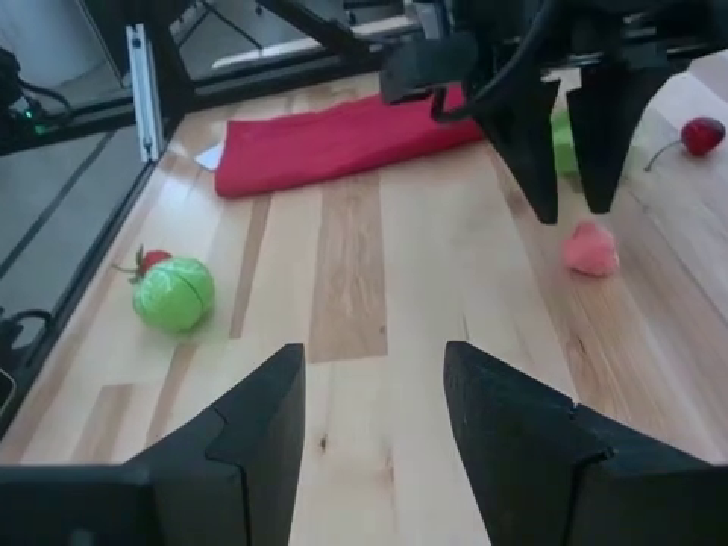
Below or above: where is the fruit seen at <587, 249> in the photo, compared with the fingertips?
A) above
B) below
A) above
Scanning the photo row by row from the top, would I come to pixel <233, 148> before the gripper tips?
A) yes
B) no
A) yes
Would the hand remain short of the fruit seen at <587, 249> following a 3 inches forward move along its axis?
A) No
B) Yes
B) Yes
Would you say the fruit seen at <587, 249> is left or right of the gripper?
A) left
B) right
B) right
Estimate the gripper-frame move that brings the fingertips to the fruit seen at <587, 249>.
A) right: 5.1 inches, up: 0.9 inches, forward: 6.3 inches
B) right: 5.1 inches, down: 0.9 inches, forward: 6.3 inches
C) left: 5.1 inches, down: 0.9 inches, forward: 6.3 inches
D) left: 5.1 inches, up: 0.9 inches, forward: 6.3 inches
B) right: 5.1 inches, down: 0.9 inches, forward: 6.3 inches
